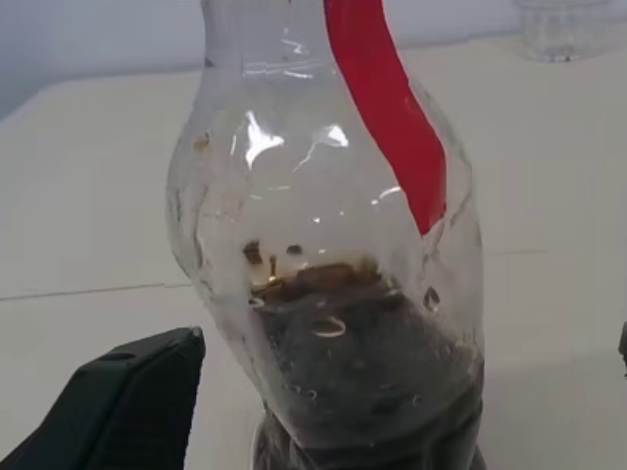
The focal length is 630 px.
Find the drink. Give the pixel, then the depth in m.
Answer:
[360,443], 0.116 m

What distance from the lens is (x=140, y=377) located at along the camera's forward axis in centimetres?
7.8

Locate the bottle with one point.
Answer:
(338, 301)

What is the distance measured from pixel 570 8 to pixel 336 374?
47.5cm

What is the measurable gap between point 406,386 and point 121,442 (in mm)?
56

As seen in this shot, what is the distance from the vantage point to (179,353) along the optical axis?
0.095m

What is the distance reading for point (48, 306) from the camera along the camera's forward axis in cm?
31.5

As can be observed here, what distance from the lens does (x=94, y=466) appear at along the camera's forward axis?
0.212 ft

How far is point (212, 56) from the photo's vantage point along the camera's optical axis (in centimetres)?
10.1

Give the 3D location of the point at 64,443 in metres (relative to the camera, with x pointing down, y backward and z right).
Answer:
(0.022, -0.066, -0.026)

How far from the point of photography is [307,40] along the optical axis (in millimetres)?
94

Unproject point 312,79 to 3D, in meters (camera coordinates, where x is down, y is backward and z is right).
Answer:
(-0.023, -0.097, 0.000)

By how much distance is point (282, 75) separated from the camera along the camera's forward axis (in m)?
0.097

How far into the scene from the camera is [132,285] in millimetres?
317
